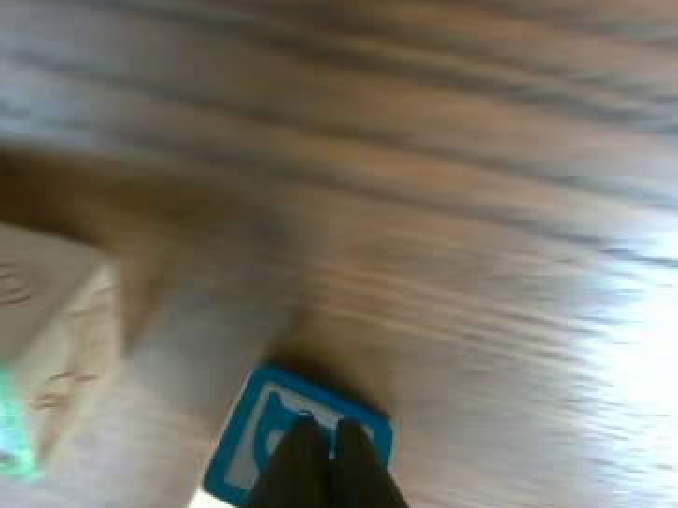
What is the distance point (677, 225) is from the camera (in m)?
0.085

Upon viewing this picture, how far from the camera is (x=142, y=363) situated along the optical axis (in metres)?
0.126

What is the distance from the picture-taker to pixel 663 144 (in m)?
0.079

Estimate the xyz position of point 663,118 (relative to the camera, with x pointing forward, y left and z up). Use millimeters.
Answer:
(77, -41, 17)

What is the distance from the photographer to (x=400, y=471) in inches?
4.96

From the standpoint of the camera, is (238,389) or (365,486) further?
(238,389)

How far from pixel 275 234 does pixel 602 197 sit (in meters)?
0.050

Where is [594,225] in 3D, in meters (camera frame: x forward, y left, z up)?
(0.087, -0.037, 0.004)

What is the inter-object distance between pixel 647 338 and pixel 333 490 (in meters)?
0.054

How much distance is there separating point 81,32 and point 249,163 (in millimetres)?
32

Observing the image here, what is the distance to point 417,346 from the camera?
0.351 feet

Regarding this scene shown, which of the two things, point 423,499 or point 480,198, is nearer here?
point 480,198

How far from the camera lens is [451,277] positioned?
9.8 cm

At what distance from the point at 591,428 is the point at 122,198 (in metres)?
0.091

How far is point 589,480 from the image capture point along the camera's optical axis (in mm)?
116

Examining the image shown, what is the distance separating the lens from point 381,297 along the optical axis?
103mm

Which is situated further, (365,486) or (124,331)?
(124,331)

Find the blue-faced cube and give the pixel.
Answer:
(275, 439)
